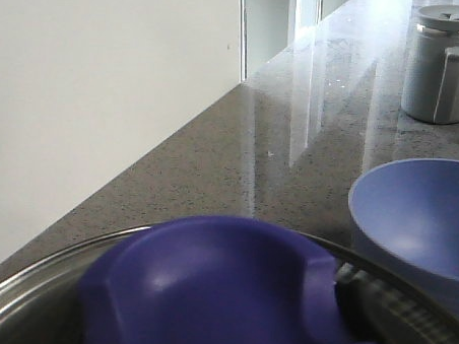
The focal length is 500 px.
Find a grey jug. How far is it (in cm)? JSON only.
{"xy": [453, 35], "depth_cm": 56.7}
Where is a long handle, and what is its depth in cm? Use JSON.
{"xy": [455, 55], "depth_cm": 55.8}
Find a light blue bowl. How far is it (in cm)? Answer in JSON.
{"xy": [455, 225], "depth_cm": 42.2}
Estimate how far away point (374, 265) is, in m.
0.20
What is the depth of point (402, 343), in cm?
9.4
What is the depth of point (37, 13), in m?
0.39
